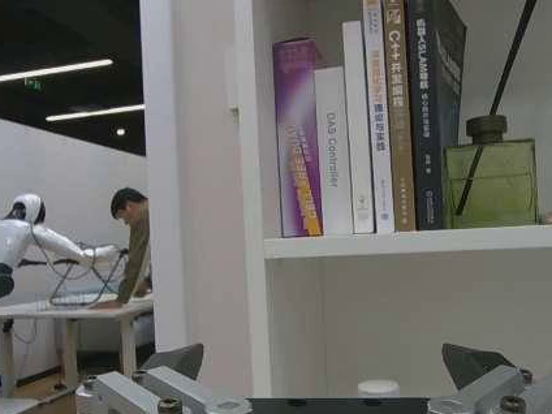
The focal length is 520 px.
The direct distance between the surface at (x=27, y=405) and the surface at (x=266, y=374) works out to 2.67 m.
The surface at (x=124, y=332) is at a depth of 3.00 m.
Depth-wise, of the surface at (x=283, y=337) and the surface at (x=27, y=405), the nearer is the surface at (x=283, y=337).
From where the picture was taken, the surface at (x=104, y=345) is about 4.54 m away.
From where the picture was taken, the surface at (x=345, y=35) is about 0.52 m away.
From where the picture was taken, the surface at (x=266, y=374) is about 0.47 m away.
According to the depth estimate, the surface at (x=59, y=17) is 5.41 m from the camera.
